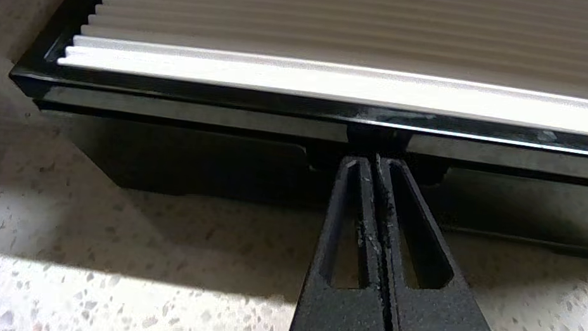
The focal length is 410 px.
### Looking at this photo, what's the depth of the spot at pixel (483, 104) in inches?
About 4.4 in

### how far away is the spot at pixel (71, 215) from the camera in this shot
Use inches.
About 7.1 in

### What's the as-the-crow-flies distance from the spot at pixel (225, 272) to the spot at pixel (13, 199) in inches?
About 3.9 in

